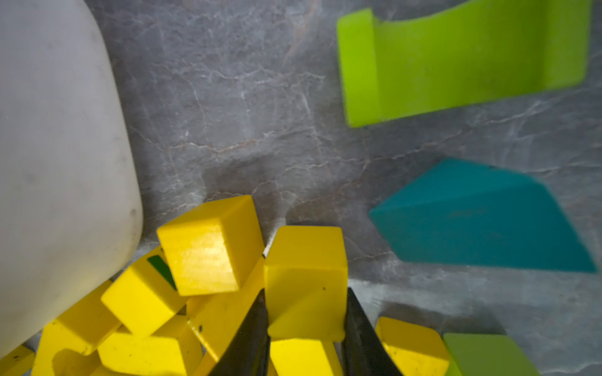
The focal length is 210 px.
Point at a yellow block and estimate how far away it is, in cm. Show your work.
Position in the image: (306, 261)
Endpoints: (265, 281), (346, 285)
Size in pixels = √((346 − 265)² + (285 − 281)²) = 81 px
True size ≈ 2.9 cm
Distance = focal length × true size ÷ size in pixels = 210 × 2.9 ÷ 81 = 7.5 cm
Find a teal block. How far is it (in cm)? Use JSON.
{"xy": [473, 214], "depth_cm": 6.3}
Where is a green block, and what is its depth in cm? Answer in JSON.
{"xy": [490, 50], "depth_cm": 6.3}
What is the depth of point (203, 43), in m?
0.093
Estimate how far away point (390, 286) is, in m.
0.106
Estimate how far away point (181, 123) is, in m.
0.103
